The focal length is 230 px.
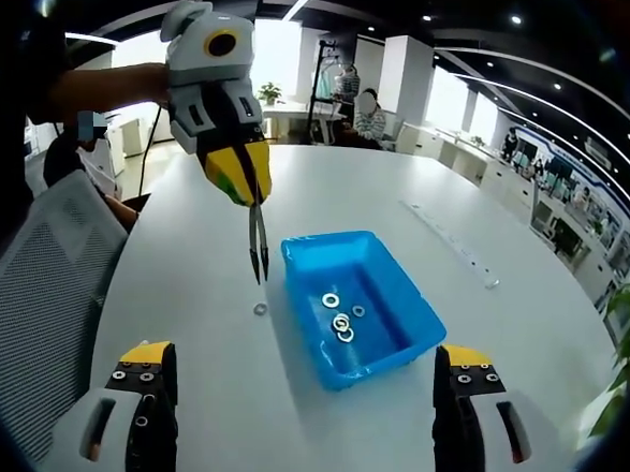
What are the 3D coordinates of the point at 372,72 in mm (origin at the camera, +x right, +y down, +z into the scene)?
(1119, -3126, 3393)

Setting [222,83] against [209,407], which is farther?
[222,83]

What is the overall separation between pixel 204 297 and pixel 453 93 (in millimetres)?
5680

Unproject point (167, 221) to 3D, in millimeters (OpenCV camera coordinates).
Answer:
(-259, -28, 341)

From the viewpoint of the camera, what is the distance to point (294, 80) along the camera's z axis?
3094 millimetres

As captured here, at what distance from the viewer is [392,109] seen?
3.54 m

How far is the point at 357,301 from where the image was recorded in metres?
0.26

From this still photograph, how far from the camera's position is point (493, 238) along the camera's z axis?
44.9 cm

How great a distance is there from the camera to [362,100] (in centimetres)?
194.9

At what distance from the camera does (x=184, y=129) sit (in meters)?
0.14

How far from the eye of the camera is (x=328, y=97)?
5.414 feet

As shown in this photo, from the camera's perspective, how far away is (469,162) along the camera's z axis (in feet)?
8.33

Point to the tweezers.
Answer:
(255,242)

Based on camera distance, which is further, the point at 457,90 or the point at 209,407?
the point at 457,90

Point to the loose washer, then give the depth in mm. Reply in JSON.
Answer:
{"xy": [260, 308], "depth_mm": 235}

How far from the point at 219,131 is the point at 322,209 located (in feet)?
0.96

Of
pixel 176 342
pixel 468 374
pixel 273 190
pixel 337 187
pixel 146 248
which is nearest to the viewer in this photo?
pixel 468 374

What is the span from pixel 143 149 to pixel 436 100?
18.906ft

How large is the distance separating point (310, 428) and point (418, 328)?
0.14 meters

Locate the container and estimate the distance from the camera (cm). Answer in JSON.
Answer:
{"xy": [392, 339], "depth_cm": 21.9}
